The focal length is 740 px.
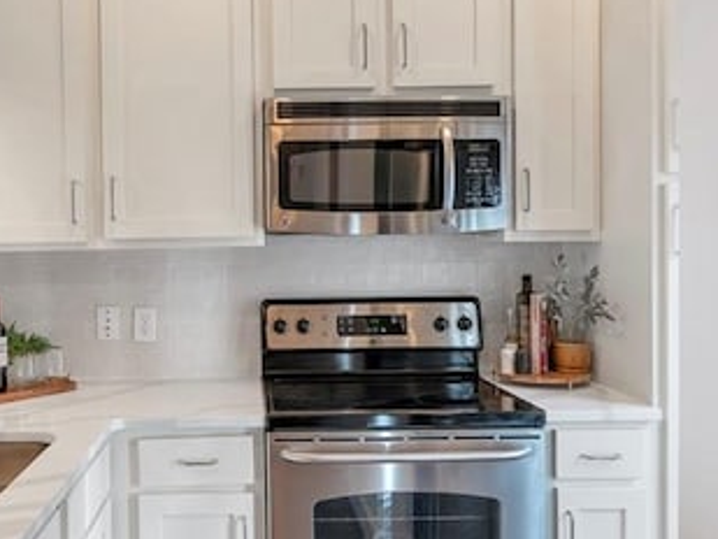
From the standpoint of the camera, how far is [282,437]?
6.78 ft

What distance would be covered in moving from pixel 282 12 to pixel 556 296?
1.34 meters

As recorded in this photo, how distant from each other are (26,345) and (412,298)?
134 cm

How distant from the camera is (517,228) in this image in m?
2.48

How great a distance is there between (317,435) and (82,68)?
1.33 metres

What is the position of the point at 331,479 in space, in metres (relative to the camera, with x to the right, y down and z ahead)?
(-0.08, 0.58, 2.08)

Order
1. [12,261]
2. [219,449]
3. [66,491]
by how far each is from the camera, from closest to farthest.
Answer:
[66,491]
[219,449]
[12,261]

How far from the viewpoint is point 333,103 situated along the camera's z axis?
233cm

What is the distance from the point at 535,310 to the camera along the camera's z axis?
2568 millimetres

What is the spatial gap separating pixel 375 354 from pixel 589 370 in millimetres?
686

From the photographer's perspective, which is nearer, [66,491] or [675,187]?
[66,491]

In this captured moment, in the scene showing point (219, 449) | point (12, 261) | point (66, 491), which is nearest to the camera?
point (66, 491)

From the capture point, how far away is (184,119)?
228 centimetres

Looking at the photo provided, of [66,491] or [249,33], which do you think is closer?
[66,491]

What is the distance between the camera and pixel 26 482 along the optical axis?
1430mm

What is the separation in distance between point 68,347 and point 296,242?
35.5 inches

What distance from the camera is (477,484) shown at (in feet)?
7.01

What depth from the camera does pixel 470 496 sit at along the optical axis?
2.15 metres

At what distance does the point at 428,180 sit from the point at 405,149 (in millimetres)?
118

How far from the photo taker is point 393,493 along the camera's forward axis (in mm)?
2118

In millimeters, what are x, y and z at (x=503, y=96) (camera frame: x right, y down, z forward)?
(438, -546, 2436)

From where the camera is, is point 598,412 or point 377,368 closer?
point 598,412

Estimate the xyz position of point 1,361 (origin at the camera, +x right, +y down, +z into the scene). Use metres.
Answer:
(-1.15, 0.30, 2.25)
